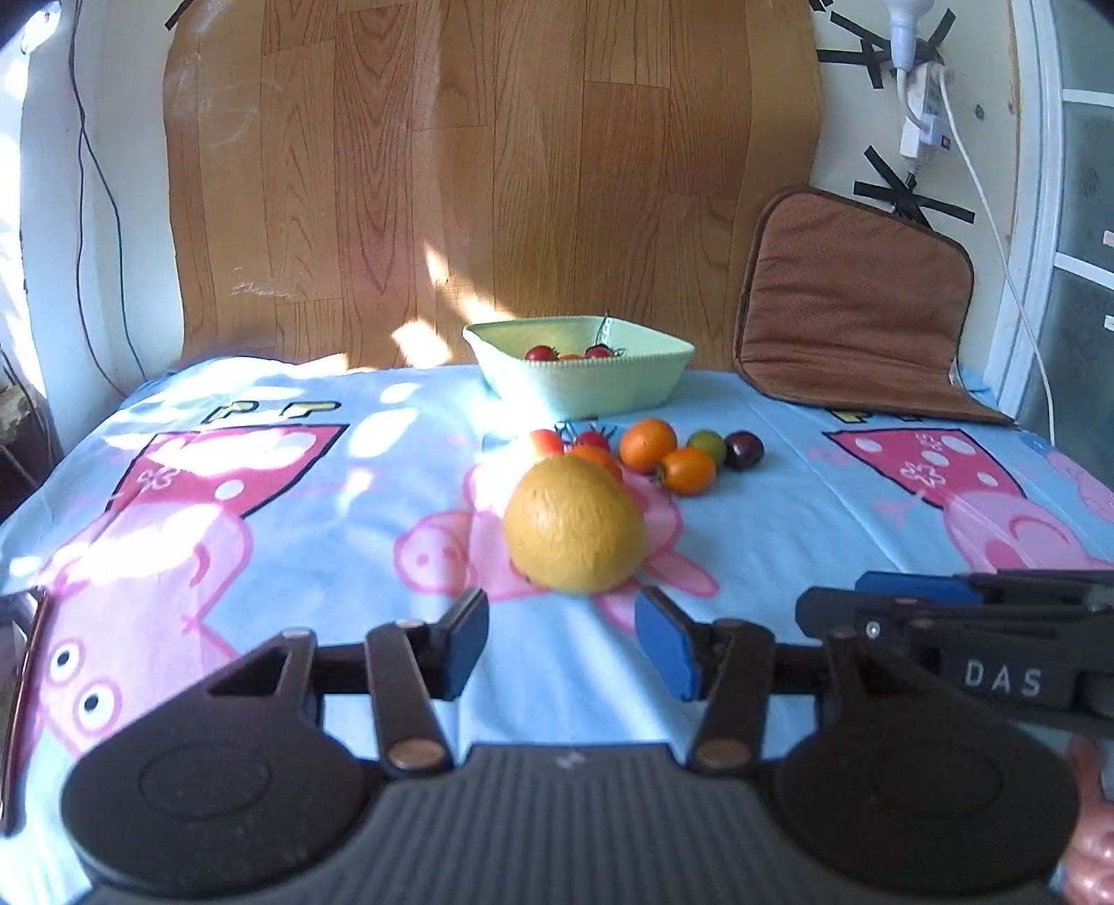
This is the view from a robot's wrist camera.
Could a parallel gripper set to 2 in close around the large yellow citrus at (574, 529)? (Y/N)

N

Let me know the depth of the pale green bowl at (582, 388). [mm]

about 392 mm

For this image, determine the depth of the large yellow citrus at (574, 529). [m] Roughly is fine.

about 0.21 m

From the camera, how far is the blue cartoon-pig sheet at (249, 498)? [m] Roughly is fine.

about 0.29 m

